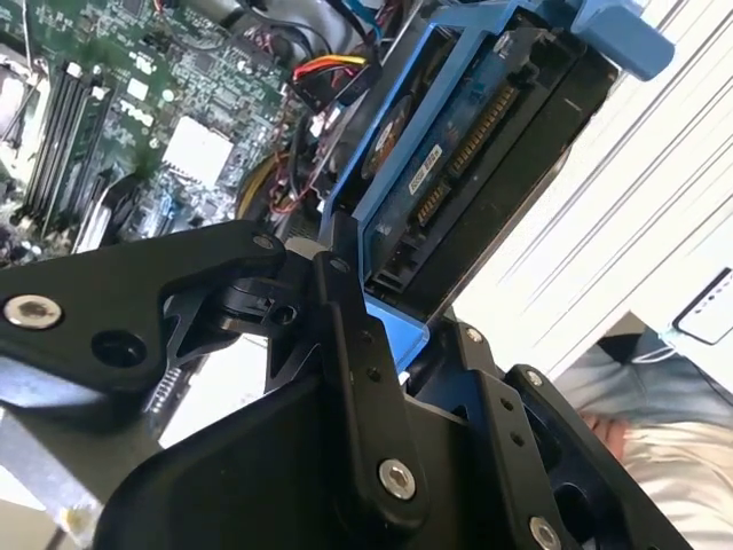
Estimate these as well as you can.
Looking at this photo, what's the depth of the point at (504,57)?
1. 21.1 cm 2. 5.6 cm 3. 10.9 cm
3
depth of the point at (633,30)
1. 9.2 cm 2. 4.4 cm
1
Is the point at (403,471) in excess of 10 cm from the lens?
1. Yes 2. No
2
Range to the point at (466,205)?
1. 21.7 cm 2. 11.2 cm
2
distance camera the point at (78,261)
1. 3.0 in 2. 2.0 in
1
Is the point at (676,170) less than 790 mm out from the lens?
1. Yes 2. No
1
